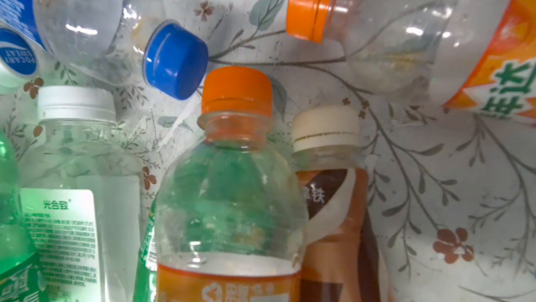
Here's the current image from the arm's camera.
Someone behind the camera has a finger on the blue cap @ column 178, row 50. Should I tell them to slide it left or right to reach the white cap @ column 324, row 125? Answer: right
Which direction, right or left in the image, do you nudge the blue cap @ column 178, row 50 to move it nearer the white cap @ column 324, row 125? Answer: right
